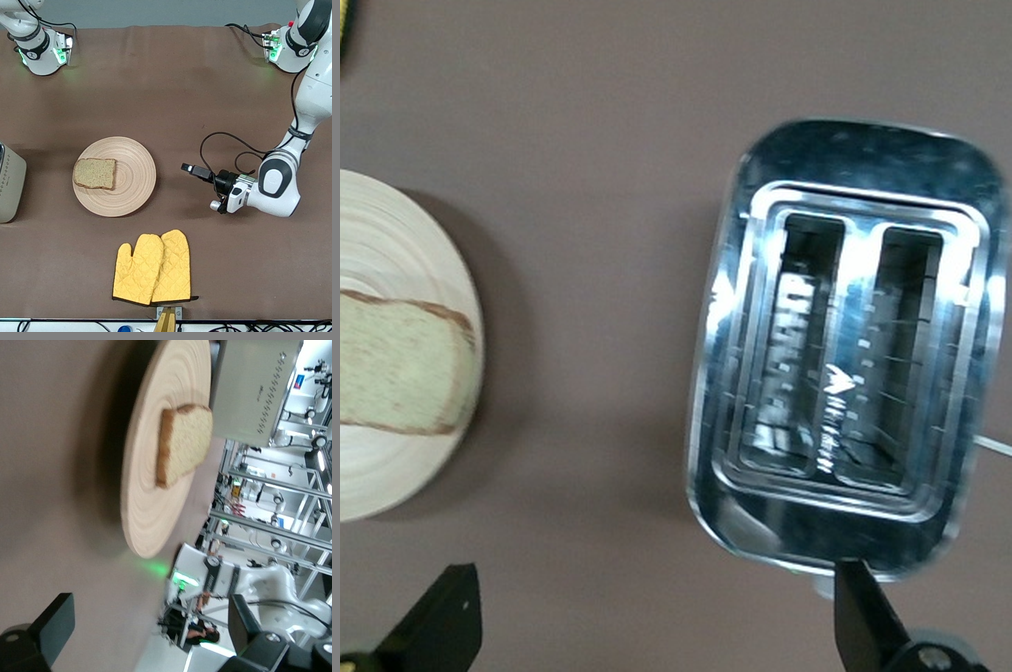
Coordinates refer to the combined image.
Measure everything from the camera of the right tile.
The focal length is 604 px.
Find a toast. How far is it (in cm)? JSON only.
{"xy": [395, 363], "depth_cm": 50.0}
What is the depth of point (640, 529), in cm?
52.4
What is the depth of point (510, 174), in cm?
52.9
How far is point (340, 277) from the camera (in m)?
0.534
